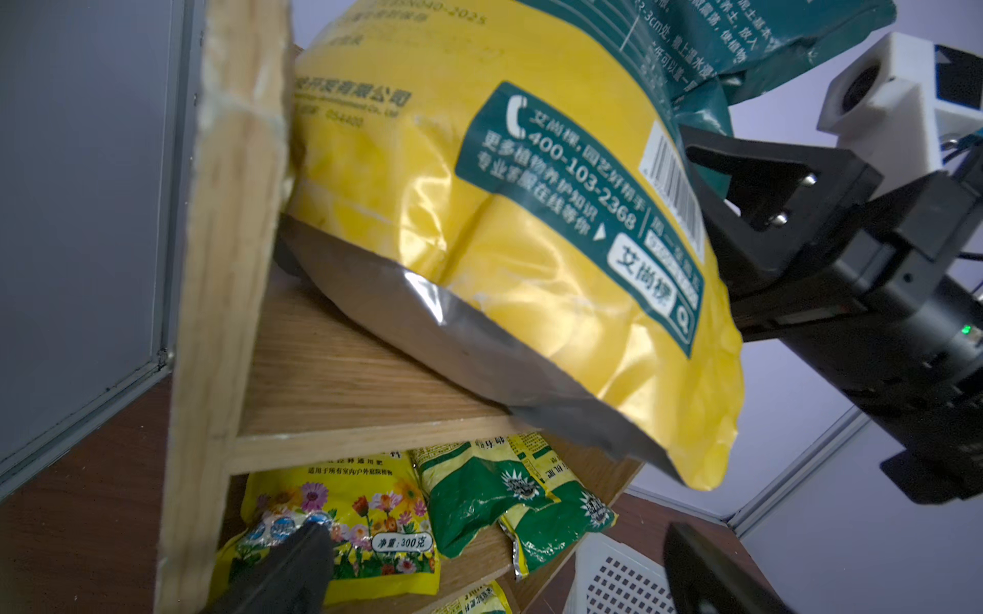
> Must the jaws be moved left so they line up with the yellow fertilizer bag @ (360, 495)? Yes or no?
yes
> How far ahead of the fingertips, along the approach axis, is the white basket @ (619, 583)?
around 159 mm
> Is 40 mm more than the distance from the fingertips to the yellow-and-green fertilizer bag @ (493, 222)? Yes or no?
no
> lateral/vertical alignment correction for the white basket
right 145 mm, down 331 mm
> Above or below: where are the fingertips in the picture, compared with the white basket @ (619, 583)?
above
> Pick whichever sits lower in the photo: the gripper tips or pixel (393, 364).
the gripper tips
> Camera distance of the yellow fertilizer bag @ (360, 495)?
around 211 mm
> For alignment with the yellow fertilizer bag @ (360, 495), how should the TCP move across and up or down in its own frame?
left 80 mm, down 96 mm
